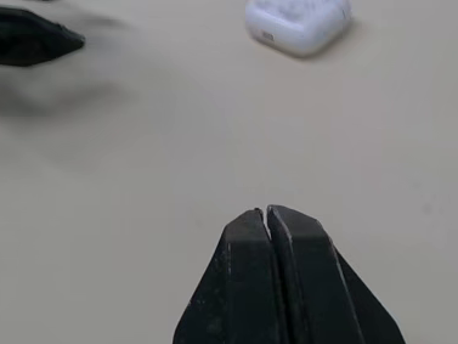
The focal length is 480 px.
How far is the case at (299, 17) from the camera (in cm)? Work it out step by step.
Actual size ≈ 5.5 cm
Edges: (250, 0), (342, 33)
Size in pixels = √((342 − 250)² + (33 − 0)²) = 98 px
Distance = focal length × actual size ÷ size in pixels = 480 × 5.5 ÷ 98 = 26.9 cm
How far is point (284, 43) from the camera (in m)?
0.254
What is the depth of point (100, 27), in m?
0.300
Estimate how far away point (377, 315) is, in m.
0.067
